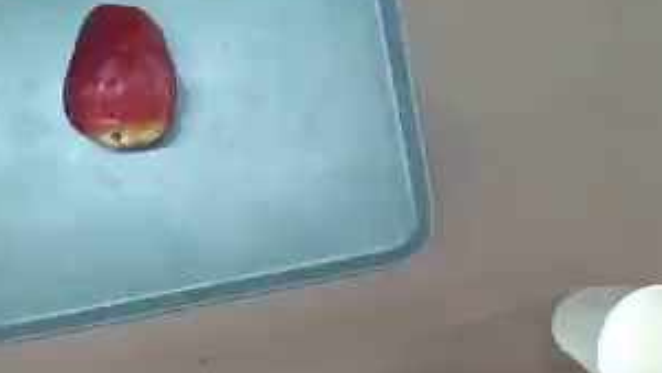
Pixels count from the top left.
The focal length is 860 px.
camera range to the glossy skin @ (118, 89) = 51.2 centimetres
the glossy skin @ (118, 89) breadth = 6.7 centimetres
